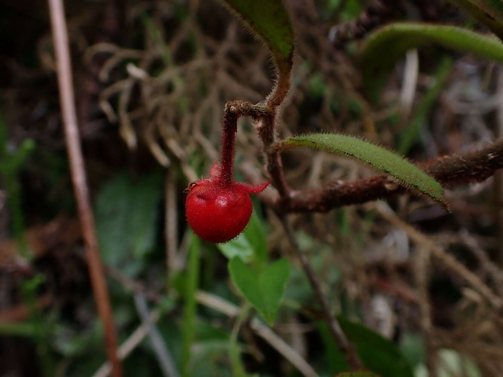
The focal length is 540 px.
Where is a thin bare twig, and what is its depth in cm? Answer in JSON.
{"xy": [324, 302], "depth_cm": 9.0}
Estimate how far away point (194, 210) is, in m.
0.069
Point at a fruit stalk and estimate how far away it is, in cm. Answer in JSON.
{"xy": [228, 148], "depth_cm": 6.7}
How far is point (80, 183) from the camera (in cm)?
11.6
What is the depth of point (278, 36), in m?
0.061
